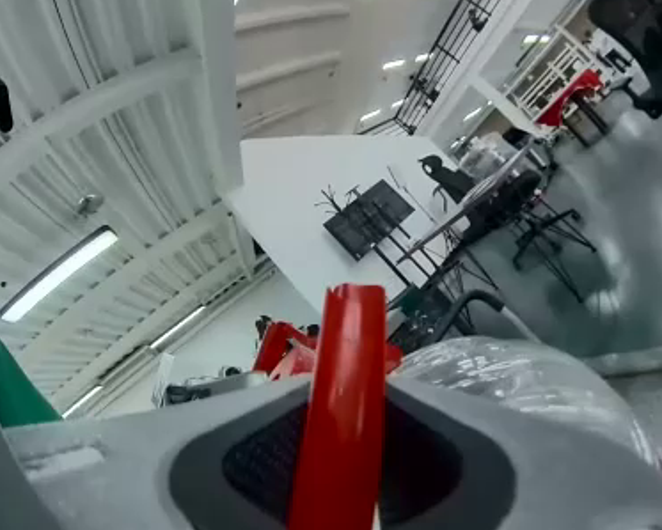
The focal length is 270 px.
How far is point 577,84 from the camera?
1.876 meters

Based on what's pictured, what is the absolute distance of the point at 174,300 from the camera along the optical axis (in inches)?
159.70

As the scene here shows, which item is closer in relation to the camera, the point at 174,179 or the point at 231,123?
the point at 231,123

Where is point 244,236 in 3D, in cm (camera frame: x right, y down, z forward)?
(-123.7, -39.0, 372.7)

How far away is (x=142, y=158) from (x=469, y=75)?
6.262 metres

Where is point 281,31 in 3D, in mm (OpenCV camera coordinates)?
(-1203, -5106, 4645)

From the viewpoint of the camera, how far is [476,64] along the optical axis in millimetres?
4321

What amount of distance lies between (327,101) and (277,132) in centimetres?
187.8

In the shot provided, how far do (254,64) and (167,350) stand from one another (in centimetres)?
615.5

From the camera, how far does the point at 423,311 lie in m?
1.192

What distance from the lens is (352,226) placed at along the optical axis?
344.5 cm

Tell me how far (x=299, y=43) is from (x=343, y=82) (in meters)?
1.995

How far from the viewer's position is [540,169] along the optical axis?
2879mm

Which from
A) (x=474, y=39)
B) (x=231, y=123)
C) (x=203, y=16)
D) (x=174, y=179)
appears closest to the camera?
(x=203, y=16)

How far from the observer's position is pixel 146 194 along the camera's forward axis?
2087 mm

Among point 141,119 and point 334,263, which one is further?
point 334,263

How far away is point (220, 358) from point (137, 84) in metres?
4.293

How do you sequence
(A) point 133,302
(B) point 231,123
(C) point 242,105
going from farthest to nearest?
(C) point 242,105 → (A) point 133,302 → (B) point 231,123

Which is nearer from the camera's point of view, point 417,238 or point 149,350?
point 417,238

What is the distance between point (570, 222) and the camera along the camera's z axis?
5.244 feet

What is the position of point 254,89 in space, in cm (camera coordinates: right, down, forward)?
(-189.4, -413.9, 554.9)

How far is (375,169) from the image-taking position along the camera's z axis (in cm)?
405.0

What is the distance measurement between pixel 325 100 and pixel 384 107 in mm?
1868
